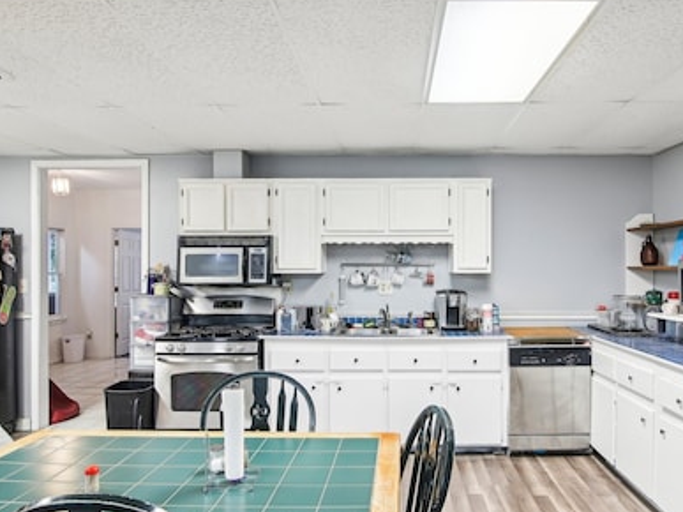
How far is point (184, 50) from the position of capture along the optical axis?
2.44 meters

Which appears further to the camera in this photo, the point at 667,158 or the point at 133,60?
the point at 667,158

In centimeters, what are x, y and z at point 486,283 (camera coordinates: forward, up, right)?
(451, -24, 127)

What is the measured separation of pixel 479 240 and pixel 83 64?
294 centimetres

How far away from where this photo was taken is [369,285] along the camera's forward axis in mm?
4586

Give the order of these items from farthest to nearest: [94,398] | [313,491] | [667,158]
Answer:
[94,398] → [667,158] → [313,491]

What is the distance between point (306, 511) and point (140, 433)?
1094 millimetres

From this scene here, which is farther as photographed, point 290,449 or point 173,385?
point 173,385

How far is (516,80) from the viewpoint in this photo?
8.93 feet

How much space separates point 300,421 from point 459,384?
120 centimetres

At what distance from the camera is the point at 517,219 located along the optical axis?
177 inches

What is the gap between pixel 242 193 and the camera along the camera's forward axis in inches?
173

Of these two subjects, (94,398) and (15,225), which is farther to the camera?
(94,398)

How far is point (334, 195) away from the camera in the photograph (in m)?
4.36

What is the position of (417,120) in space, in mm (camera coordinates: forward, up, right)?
(3478, 890, 513)

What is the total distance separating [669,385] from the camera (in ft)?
8.74

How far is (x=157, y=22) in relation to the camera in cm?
218

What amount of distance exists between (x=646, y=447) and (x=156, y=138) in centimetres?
395

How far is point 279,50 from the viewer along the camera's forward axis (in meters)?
2.39

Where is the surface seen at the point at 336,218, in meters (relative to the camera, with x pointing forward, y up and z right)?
(4.35, 0.31, -0.03)

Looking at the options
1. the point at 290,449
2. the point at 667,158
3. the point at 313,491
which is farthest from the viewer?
the point at 667,158

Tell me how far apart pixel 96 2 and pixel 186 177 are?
2766 mm

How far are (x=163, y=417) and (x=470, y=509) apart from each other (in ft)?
8.06
